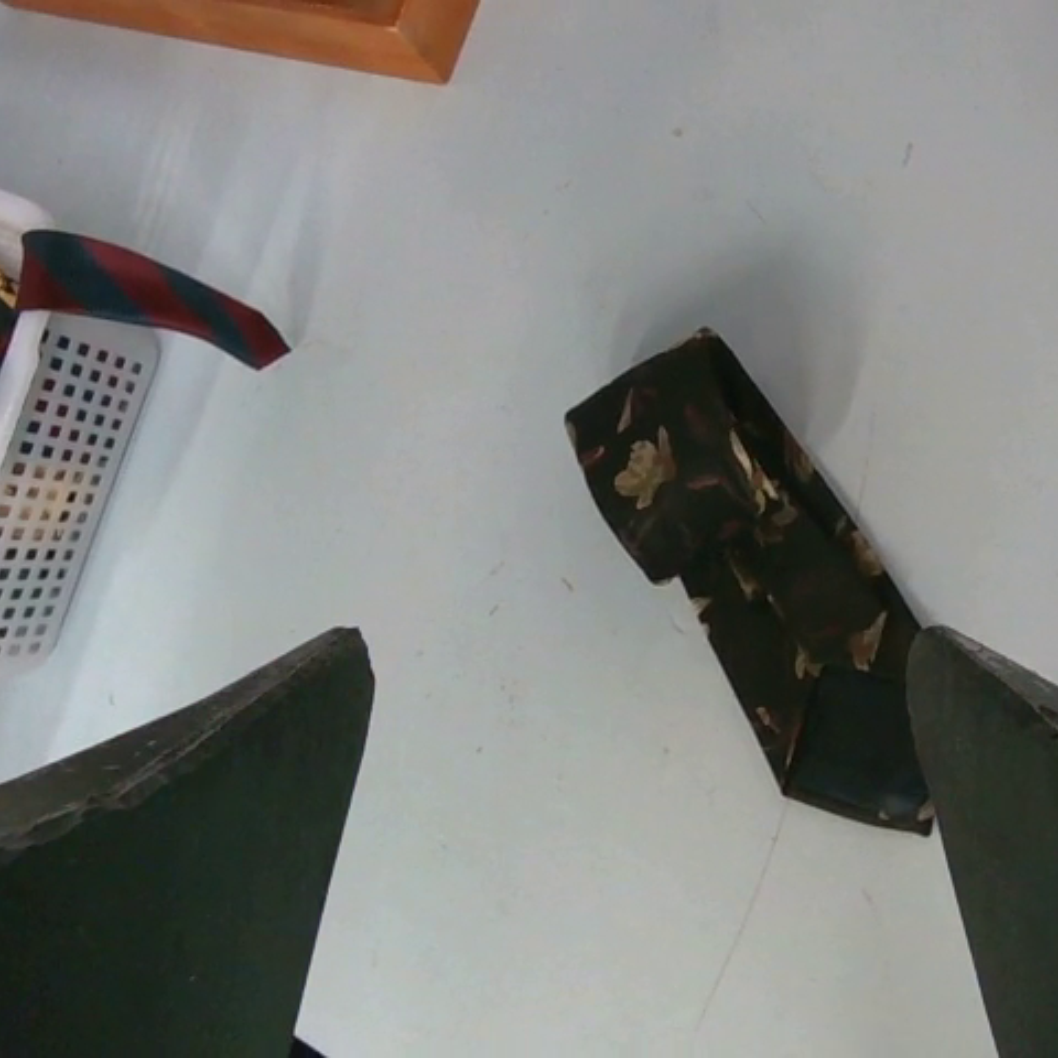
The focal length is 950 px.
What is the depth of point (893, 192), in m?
0.398
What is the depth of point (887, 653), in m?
0.362
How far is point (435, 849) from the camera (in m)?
0.428
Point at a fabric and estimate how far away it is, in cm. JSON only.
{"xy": [724, 512], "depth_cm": 34.2}
